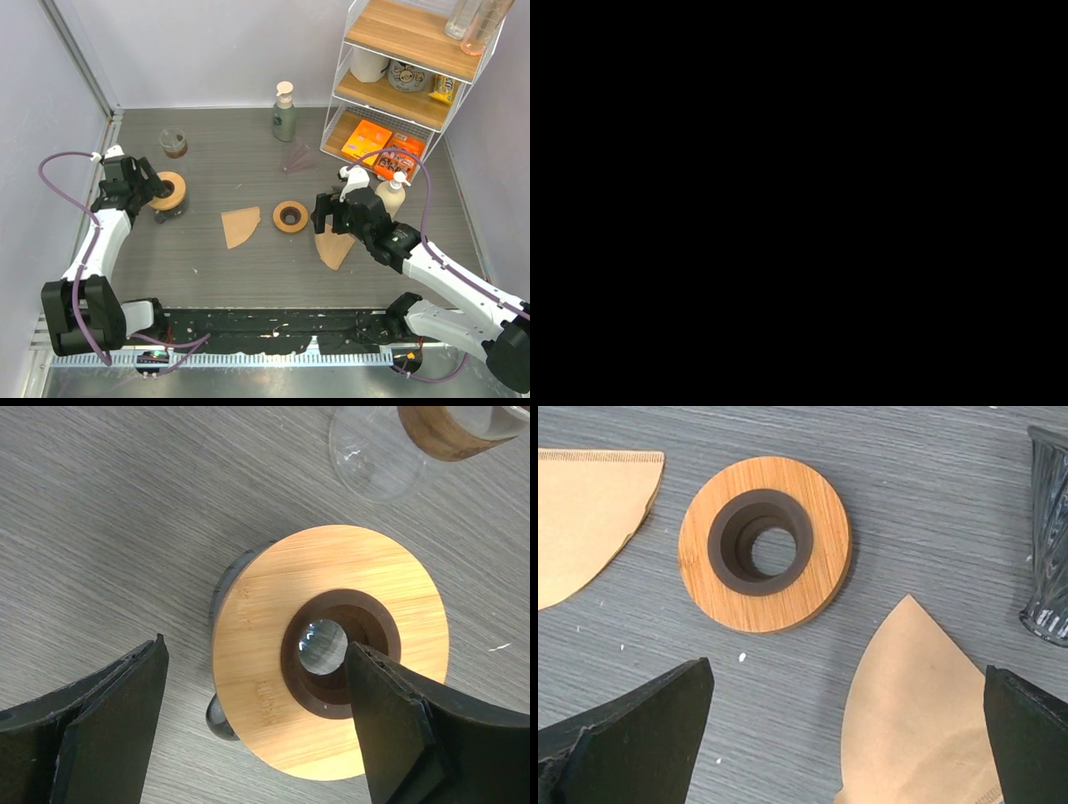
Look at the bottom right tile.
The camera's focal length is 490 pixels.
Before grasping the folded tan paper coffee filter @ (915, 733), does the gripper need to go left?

No.

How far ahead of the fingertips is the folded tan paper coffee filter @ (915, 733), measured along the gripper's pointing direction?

4.2cm.

